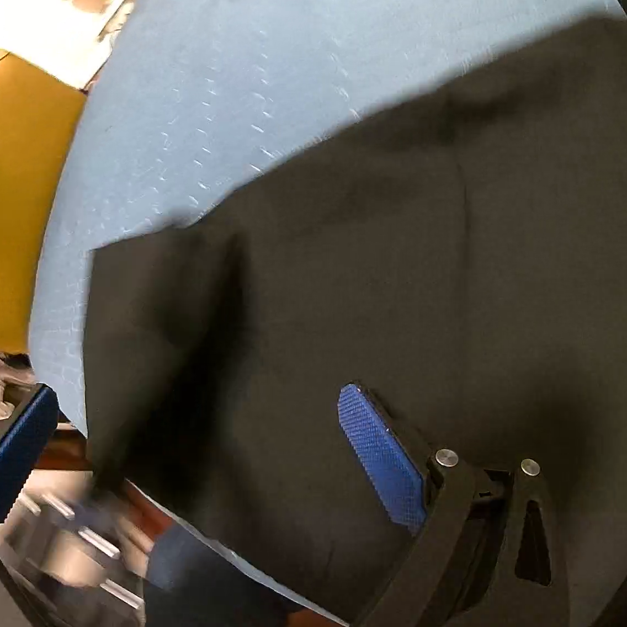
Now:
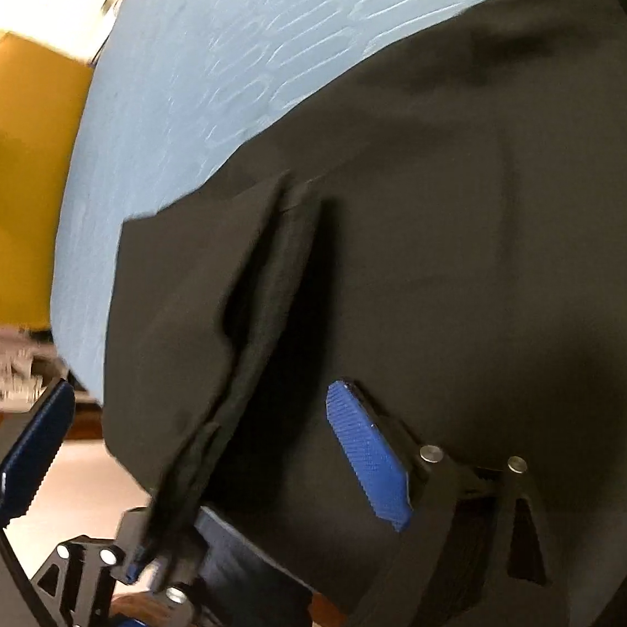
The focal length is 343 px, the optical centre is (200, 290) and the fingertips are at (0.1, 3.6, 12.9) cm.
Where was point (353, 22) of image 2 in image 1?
[343, 80]
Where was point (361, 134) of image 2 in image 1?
[343, 190]
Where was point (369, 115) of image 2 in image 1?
[351, 172]
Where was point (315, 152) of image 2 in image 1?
[300, 204]
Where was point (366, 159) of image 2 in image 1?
[345, 212]
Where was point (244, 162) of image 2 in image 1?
[234, 206]
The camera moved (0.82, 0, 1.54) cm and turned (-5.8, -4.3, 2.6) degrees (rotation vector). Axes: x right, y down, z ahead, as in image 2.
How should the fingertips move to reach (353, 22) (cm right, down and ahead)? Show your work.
In image 1: (343, 80)
Lens distortion: too large to triangulate
Estimated depth ≈ 12.9 cm
Right of the camera ≈ 8.3 cm
Down from the camera ≈ -14.6 cm
Offset = (right, down, depth) - fingertips = (8.3, -14.6, 12.9) - (0.1, 3.6, 12.9) = (8.2, -18.2, 0.0) cm
Would closing now pinch that exact spot? no
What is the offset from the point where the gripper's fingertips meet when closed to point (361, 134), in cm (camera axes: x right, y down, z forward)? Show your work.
In image 1: (343, 190)
Lens distortion: too large to triangulate
Estimated depth ≈ 11.7 cm
Right of the camera ≈ 6.5 cm
Down from the camera ≈ -6.3 cm
Offset = (right, down, depth) - fingertips = (6.5, -6.3, 11.7) - (0.1, 3.6, 12.9) = (6.4, -9.9, -1.2) cm
Would closing now pinch that exact spot? no
